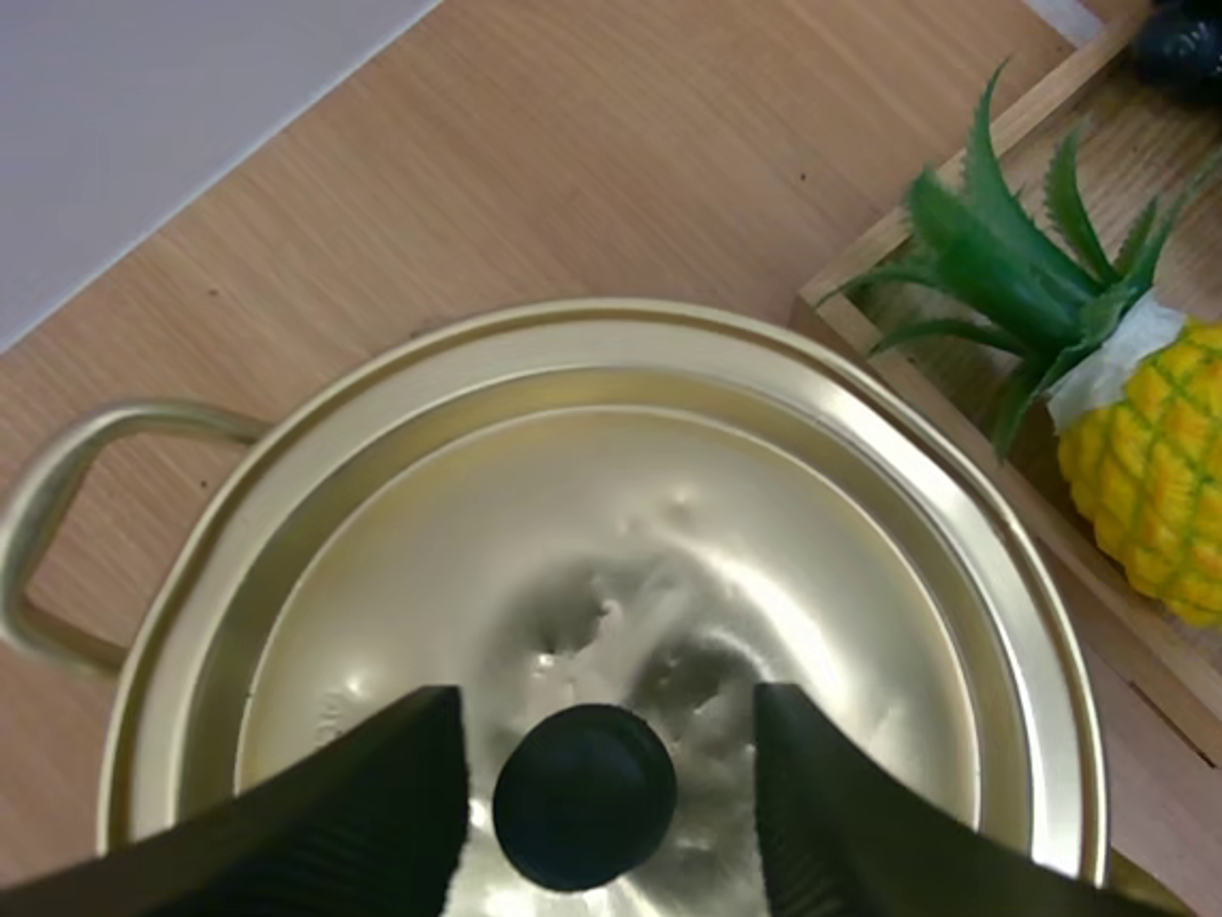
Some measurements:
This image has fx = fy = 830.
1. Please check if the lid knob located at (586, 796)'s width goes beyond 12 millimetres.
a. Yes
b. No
a.
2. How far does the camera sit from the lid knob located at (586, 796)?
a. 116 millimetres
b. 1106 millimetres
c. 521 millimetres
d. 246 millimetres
a.
